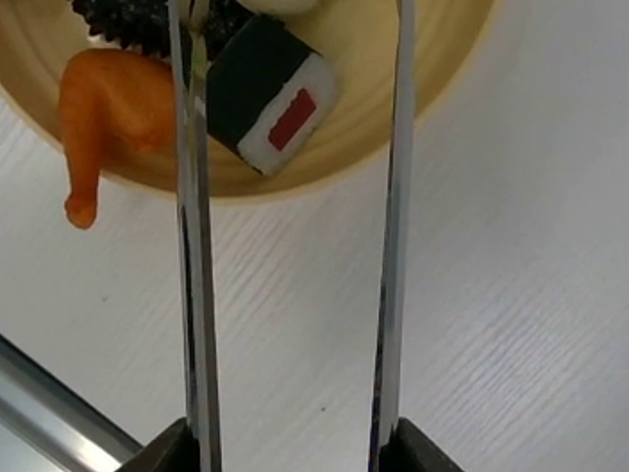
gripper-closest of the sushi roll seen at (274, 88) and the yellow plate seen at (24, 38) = sushi roll
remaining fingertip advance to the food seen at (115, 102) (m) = 0.133
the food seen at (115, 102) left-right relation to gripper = left
